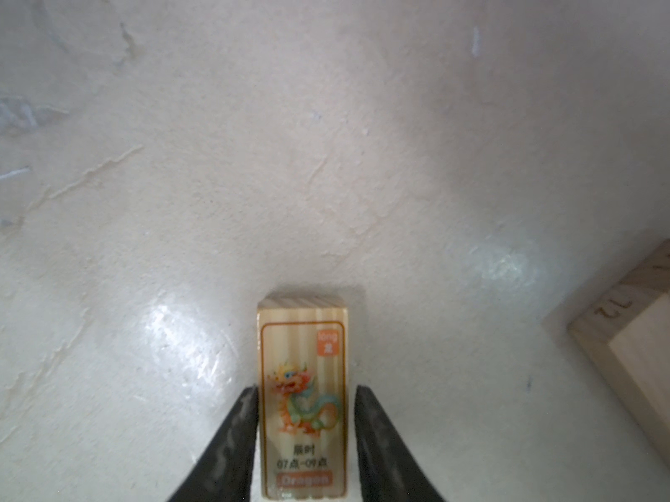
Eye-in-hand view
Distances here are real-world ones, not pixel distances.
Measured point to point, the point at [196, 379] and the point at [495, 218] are 12 cm apart.
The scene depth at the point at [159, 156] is 9 cm.
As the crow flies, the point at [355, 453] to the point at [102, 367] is 10 cm.
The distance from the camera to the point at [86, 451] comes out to 10 cm.
